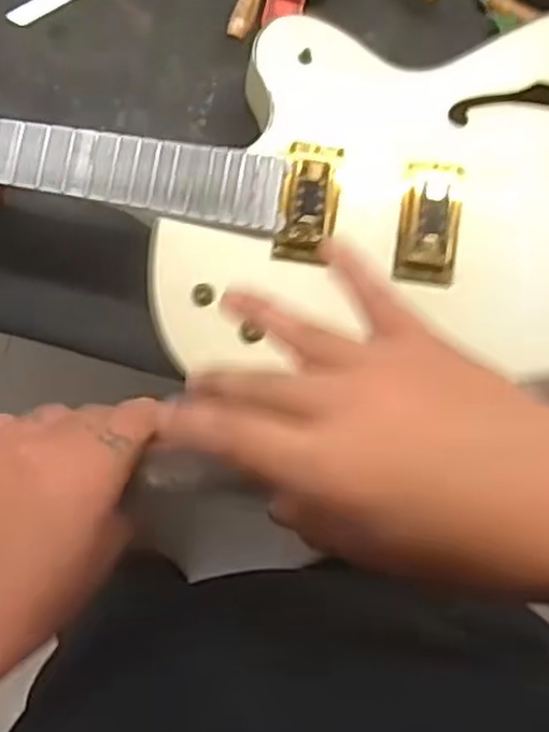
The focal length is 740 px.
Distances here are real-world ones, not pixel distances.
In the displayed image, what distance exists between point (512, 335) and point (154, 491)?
1.076ft

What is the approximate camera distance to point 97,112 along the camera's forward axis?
668 mm

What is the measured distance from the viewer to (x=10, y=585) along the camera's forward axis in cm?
33.3

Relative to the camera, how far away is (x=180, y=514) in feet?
1.261

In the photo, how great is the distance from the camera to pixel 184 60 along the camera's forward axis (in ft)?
2.186

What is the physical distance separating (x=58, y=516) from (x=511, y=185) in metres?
0.423

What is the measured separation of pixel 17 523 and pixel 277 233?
0.303 m

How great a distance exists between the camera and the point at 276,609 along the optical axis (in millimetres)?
378

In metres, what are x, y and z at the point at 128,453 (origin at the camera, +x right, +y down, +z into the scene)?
(-0.071, 0.041, 0.361)

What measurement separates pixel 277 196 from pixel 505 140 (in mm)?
184

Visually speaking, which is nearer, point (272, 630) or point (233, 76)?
point (272, 630)

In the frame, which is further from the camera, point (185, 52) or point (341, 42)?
point (185, 52)

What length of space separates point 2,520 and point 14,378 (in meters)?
0.920

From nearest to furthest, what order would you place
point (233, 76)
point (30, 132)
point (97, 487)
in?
1. point (97, 487)
2. point (30, 132)
3. point (233, 76)

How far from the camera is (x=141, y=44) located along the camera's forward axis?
2.193 feet

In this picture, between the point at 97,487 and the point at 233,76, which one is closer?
the point at 97,487

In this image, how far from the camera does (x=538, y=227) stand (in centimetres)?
58.8

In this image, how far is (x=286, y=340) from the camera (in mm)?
344

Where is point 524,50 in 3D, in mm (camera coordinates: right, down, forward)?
(196, -251, 587)

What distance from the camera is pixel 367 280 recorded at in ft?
1.164

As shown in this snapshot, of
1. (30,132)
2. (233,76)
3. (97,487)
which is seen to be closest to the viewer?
(97,487)

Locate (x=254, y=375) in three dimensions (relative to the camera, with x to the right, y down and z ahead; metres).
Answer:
(-0.010, 0.003, 0.346)

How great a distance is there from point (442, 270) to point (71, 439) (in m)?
0.323
